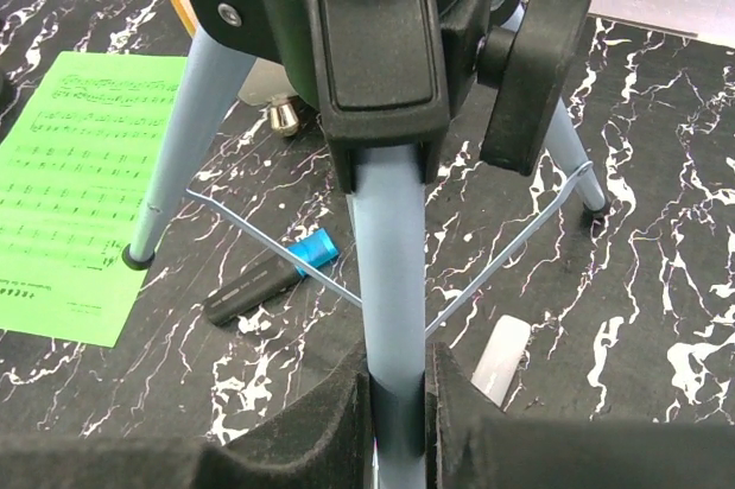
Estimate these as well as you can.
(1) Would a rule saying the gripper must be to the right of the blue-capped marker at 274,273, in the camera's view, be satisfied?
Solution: Yes.
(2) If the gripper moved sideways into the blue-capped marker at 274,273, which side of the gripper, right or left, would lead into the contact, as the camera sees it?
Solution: Left.
